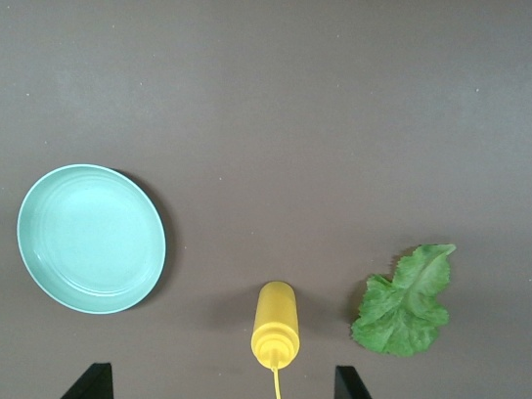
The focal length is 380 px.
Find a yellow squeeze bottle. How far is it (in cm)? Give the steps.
Pixel: (275, 322)
Opposite edges: (251, 349), (298, 349)
Size in the image = 298 - 251 = 47 px
Actual size ≈ 4.0 cm
Distance from the camera = focal length · actual size / size in the image = 380 · 4.0 / 47 = 32.3 cm
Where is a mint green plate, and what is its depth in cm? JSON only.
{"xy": [91, 238], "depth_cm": 50.4}
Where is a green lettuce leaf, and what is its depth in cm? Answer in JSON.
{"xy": [405, 300], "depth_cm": 47.8}
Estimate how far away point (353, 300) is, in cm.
49.8
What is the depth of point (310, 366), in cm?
52.4
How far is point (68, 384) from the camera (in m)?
0.565
